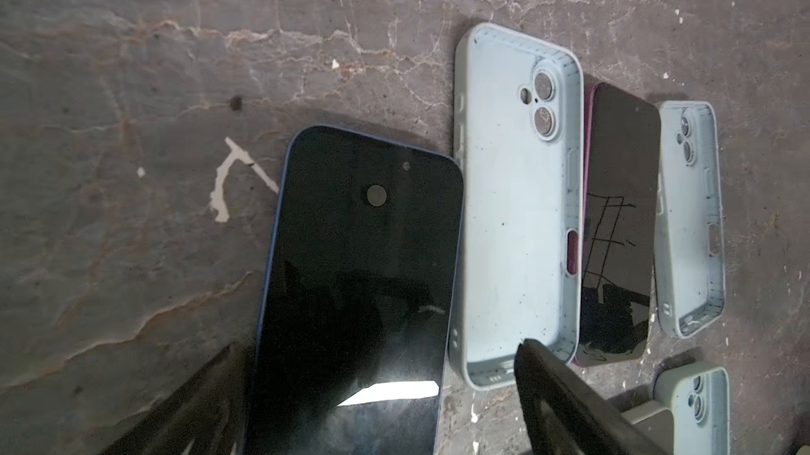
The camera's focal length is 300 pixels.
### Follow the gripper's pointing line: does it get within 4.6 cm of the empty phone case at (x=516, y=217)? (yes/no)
No

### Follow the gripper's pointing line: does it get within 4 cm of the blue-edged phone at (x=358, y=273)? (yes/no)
Yes

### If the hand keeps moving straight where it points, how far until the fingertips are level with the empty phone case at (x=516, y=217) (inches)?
2.6 in

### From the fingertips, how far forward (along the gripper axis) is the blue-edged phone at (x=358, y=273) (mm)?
22 mm

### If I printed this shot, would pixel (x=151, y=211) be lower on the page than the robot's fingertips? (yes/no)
No

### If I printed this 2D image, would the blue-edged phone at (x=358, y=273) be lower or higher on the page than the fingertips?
Higher

